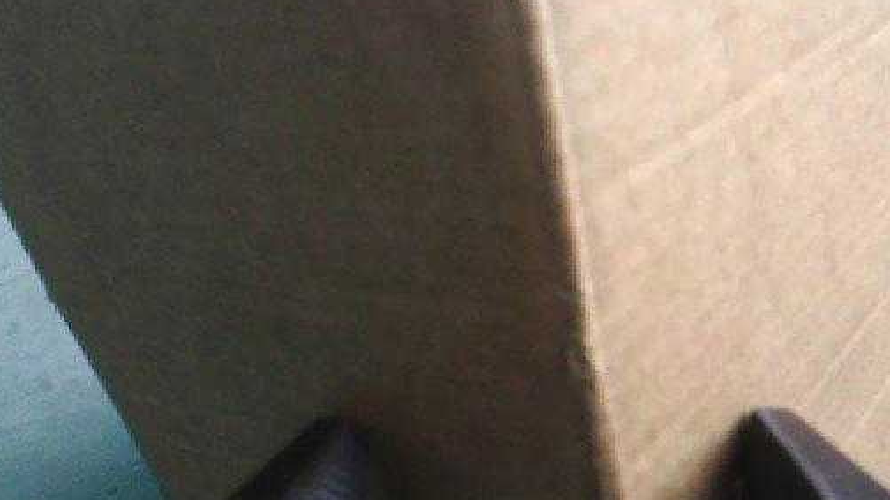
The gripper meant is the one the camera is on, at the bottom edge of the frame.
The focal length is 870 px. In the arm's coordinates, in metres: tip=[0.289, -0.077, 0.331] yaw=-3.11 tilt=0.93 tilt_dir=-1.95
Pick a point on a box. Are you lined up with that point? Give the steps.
Box: pixel (730, 133)
Going straight down, the gripper lands at: (557, 477)
Gap right in the picture ≈ 0.004 m
Gap up in the picture ≈ 0.034 m
Picture right, in the arm's axes = (cos(yaw), sin(yaw)) = (cos(-3.11), sin(-3.11)) = (-1.000, -0.032)
Picture up, in the arm's axes = (-sin(yaw), cos(yaw)) = (0.032, -1.000)
Move = gap right × picture right + gap up × picture up = 0.004 × (-1.000, -0.032) + 0.034 × (0.032, -1.000) = (-0.003, -0.034) m
New position = tip + move = (0.289, -0.077) + (-0.003, -0.034) = (0.286, -0.111) m
Distance to move = √((-0.003)² + (-0.034)²) = 0.034 m
Lined up (within 0.02 m)? 0.034 ≥ 0.02, so no
